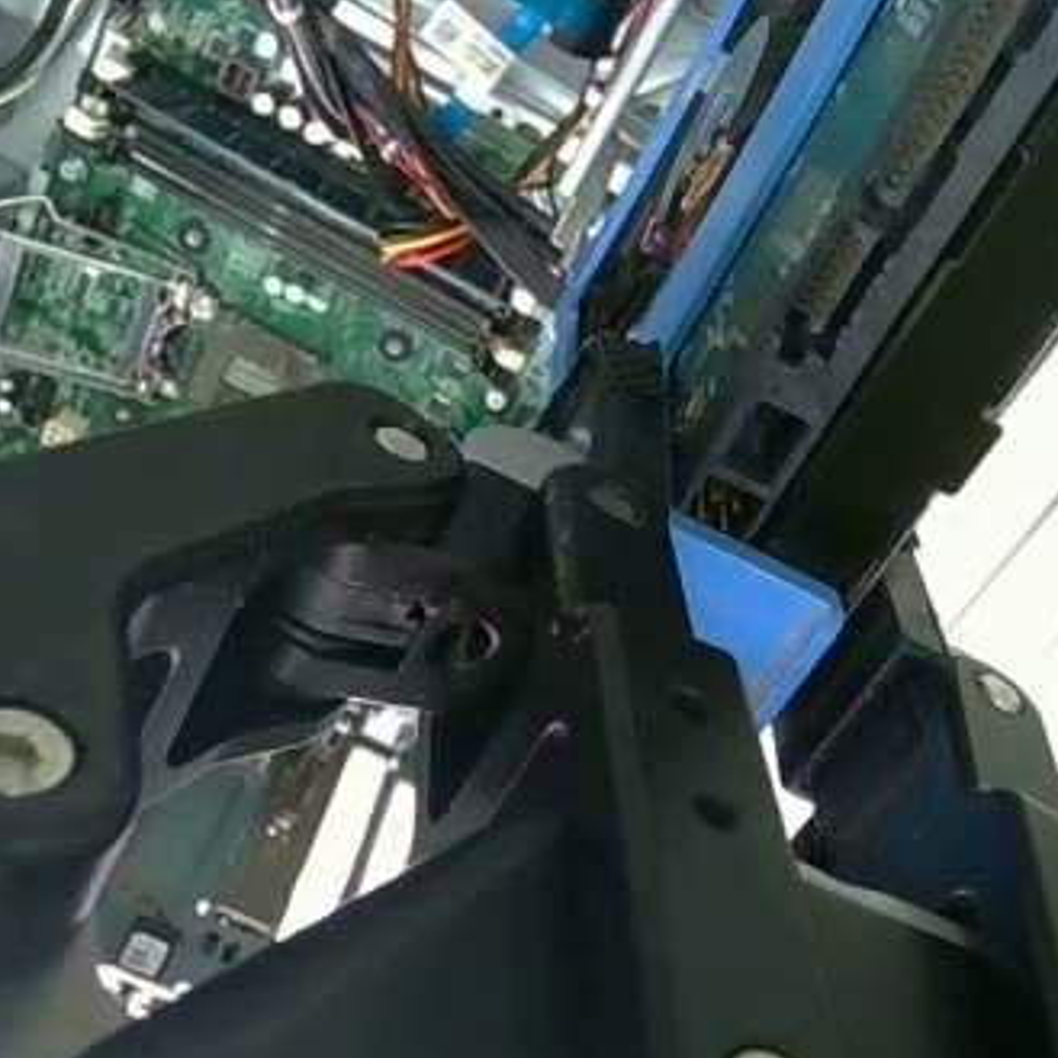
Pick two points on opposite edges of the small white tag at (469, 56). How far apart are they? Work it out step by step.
Real span: about 2.5 cm
Endpoints: (430, 17), (496, 83)
Span in the image = sqrt((496 - 430)^2 + (83 - 17)^2) = 93 px
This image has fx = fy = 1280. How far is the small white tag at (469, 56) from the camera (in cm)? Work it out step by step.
Distance from the camera = focal length * real span / span in the image = 1280 * 2.5 / 93 = 34.4 cm
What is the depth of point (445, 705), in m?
0.112
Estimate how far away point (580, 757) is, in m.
0.086
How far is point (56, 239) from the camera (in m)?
0.420
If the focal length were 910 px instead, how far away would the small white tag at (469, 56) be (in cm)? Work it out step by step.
Distance from the camera = focal length * real span / span in the image = 910 * 2.5 / 93 = 24.5 cm
